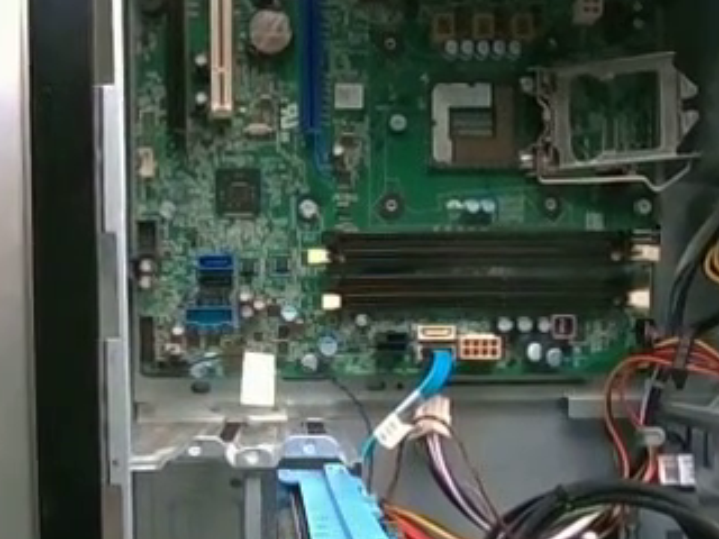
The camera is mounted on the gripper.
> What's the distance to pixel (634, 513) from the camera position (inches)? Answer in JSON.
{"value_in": 14.9}
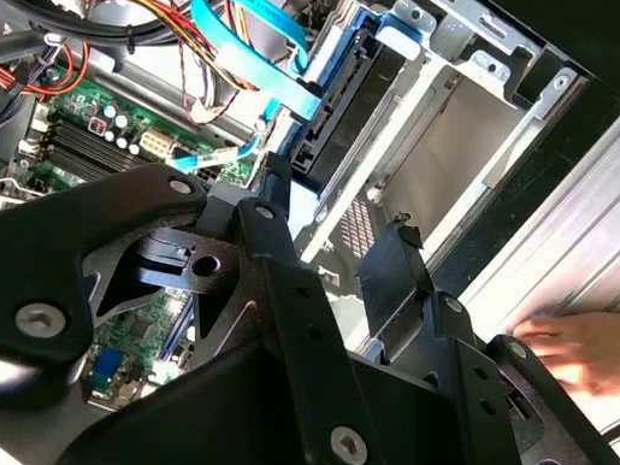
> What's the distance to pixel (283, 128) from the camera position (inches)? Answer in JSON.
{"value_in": 8.0}
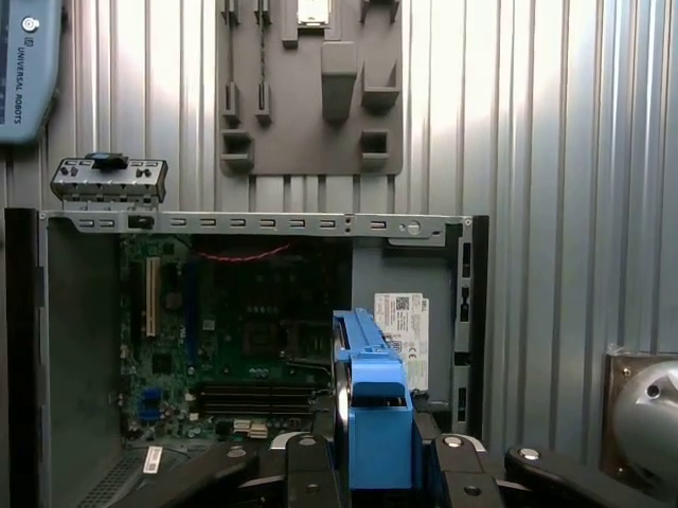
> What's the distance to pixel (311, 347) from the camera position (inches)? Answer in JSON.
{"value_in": 18.1}
